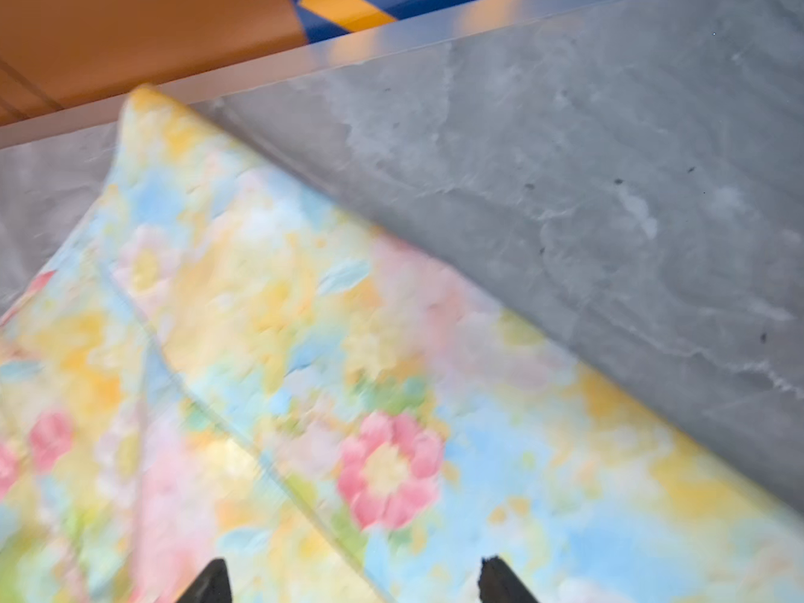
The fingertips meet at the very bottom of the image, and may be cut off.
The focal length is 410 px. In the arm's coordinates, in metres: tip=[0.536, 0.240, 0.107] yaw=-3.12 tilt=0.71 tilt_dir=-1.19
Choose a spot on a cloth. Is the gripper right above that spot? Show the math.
Cloth: pixel (250, 388)
Spot straight below the gripper: (409, 510)
Error right in the picture ≈ -0.079 m
Error up in the picture ≈ 0.052 m
Picture right, in the arm's axes = (cos(yaw), sin(yaw)) = (cos(-3.12), sin(-3.12)) = (-1.000, -0.022)
Picture up, in the arm's axes = (-sin(yaw), cos(yaw)) = (0.022, -1.000)
Move = error right × picture right + error up × picture up = -0.079 × (-1.000, -0.022) + 0.052 × (0.022, -1.000) = (0.080, -0.050) m
Target = tip + move = (0.536, 0.240) + (0.080, -0.050) = (0.616, 0.190) m
Length of the move = √(0.080² + (-0.050)²) = 0.094 m
Lined up (within 0.02 m)? 0.094 ≥ 0.02, so no
